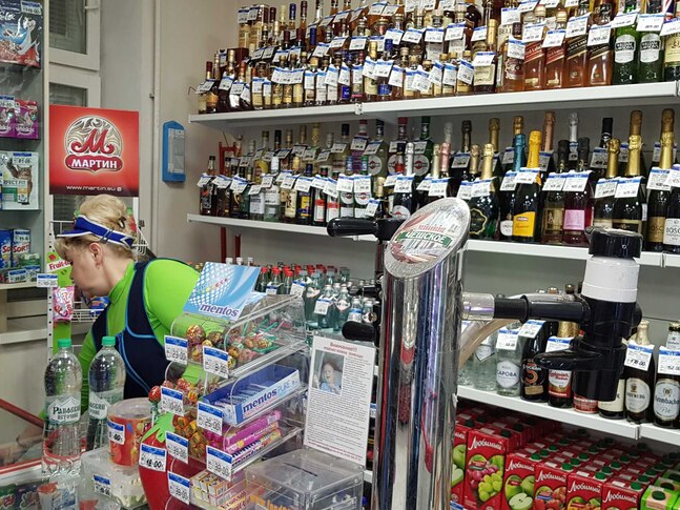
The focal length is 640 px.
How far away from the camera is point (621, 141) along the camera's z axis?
2456mm

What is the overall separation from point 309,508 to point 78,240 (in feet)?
4.93

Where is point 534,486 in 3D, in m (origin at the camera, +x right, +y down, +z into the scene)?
(0.64, 0.76, 2.13)

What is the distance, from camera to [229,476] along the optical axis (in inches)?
44.1

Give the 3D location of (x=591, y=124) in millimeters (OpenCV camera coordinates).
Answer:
(980, -509, 2534)

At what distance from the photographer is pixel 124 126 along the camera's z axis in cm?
318

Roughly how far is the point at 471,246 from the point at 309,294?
0.84 m

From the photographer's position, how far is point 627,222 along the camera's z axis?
6.91 ft

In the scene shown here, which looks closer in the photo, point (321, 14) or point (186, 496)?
point (186, 496)

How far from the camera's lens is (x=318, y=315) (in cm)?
291

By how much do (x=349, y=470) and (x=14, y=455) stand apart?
108cm

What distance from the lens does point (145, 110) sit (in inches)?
147

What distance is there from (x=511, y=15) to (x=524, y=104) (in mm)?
318

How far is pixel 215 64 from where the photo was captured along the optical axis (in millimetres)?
3506

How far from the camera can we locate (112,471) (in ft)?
4.37

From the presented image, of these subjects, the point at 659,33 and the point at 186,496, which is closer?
the point at 186,496

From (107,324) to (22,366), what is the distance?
1.50 m

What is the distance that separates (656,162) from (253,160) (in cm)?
196

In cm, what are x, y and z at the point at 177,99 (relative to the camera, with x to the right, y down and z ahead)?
(-98, -94, 385)

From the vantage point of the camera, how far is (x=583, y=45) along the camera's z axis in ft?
7.03

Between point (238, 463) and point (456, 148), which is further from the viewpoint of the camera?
point (456, 148)

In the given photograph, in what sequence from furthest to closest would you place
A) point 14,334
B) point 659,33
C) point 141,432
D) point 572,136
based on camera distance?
1. point 14,334
2. point 572,136
3. point 659,33
4. point 141,432

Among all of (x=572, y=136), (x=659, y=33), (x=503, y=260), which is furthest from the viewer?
(x=503, y=260)
